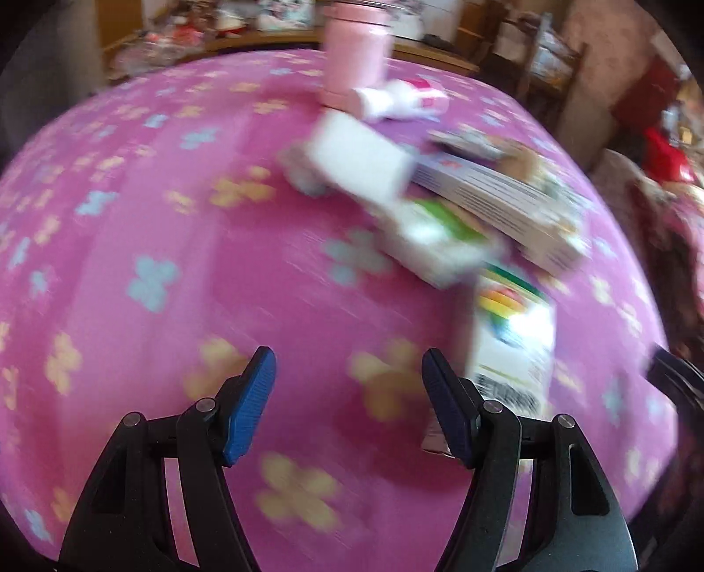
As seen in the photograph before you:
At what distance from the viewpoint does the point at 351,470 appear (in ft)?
0.331

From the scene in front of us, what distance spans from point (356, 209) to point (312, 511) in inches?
6.94

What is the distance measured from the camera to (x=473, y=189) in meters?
0.157

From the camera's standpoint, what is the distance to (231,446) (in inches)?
2.42

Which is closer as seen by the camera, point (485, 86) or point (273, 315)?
point (273, 315)

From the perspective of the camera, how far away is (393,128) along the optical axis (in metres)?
0.245

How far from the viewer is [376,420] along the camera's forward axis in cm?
11.4

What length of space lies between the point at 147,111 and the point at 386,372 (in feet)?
1.458

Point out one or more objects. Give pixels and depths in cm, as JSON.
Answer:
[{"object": "boxes", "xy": [440, 207], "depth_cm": 15.9}]

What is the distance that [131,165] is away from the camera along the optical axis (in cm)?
18.2

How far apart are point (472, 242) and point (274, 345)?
0.124 metres

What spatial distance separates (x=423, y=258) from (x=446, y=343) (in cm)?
4.7

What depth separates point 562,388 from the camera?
12.9cm

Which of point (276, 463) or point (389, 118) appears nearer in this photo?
point (276, 463)

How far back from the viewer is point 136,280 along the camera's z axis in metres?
0.130

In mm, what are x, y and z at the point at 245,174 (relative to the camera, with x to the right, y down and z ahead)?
(-78, -86, 183)

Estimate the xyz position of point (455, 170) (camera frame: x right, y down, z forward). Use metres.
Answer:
(0.078, -0.085, 0.174)
